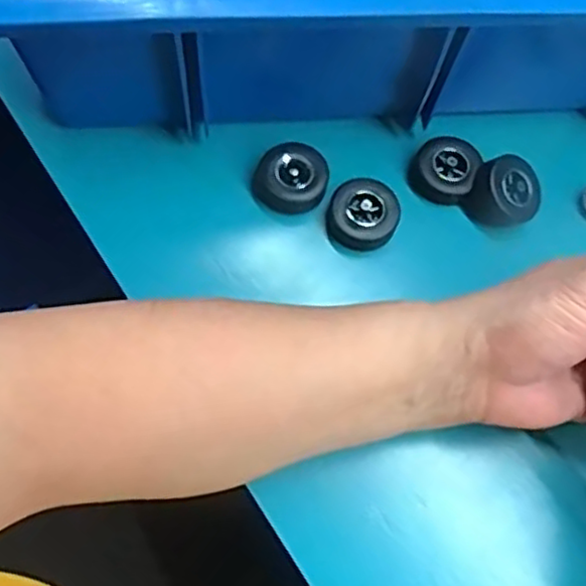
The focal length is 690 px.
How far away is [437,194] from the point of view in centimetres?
37.8

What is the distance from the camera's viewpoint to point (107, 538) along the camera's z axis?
1.588 feet

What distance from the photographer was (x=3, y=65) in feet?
1.171

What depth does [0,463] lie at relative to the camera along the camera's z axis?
26.7 cm

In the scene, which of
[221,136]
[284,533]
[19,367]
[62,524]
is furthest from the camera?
[62,524]

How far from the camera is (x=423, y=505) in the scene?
33.2 centimetres

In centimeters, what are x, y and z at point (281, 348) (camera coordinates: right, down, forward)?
(-0.5, 2.2, 29.2)

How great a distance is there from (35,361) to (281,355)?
0.096 metres

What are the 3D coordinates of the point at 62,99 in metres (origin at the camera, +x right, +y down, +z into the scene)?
(-0.122, -0.103, 0.360)

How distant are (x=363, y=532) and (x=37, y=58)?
0.866 feet

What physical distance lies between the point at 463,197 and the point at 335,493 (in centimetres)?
16.9

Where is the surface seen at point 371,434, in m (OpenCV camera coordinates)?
(0.034, 0.060, 0.304)

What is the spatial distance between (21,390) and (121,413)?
0.038m

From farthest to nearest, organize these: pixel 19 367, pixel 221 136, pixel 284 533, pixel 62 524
1. pixel 62 524
2. pixel 221 136
3. pixel 284 533
4. pixel 19 367

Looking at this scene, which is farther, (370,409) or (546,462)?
(546,462)

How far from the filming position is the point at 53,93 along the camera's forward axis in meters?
0.351

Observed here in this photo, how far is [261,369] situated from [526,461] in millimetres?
143

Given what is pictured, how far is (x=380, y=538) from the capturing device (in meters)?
0.327

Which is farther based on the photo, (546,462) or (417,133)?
(417,133)

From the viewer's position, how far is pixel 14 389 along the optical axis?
10.47 inches

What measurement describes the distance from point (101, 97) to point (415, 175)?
0.176 metres

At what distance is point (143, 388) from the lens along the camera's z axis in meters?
0.280

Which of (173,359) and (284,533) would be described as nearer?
(173,359)
